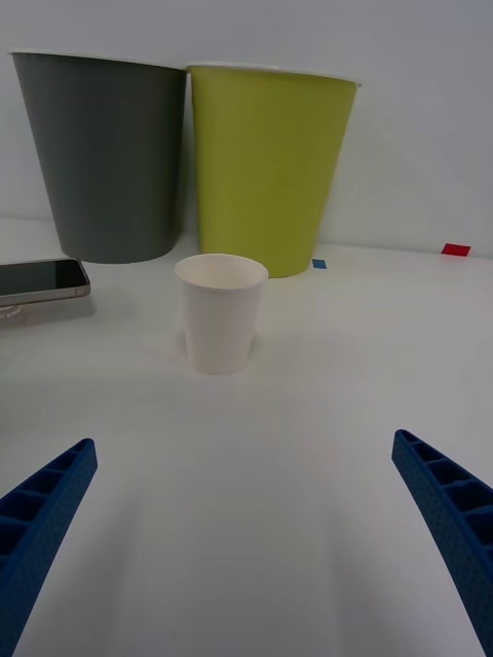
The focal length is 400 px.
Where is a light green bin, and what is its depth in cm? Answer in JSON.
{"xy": [267, 165], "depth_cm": 44.5}
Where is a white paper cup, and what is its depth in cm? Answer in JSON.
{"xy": [220, 310], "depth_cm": 29.0}
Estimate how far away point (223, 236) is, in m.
0.508
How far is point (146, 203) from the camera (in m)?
0.505
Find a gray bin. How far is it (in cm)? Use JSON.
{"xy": [108, 155], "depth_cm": 45.4}
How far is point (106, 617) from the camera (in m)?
0.173
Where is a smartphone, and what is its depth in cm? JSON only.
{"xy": [39, 279], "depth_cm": 37.9}
